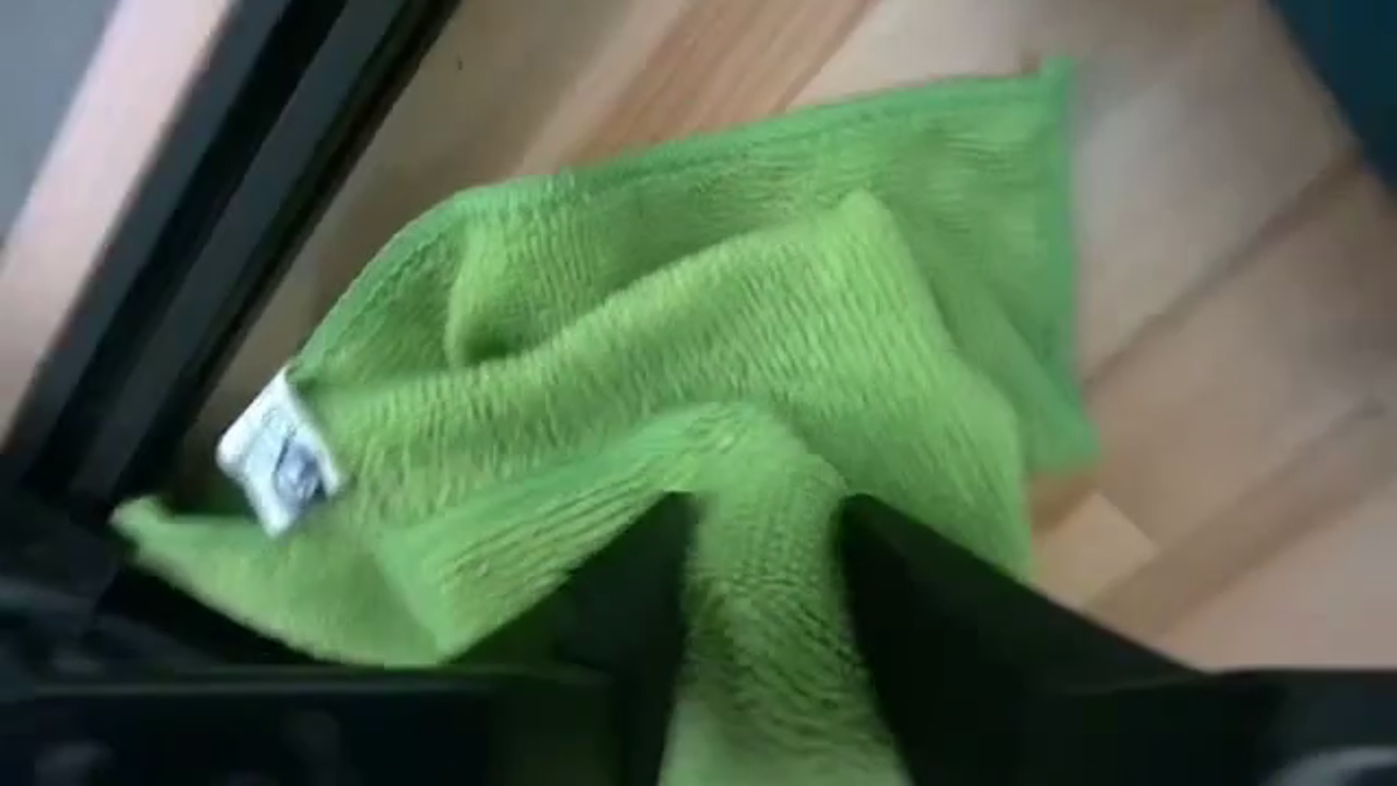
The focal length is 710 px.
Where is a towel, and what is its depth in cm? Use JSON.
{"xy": [738, 317], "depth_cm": 11.2}
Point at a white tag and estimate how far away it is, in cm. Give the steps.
Location: (273, 455)
Endpoints: (247, 412), (313, 504)
Size in pixels = √((313 - 247)² + (504 - 412)²) = 113 px
True size ≈ 2.0 cm
Depth = focal length × true size / size in pixels = 710 × 2.0 / 113 = 12.6 cm
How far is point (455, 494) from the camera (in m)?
0.113
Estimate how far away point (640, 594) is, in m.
0.072
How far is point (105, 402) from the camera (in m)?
0.133
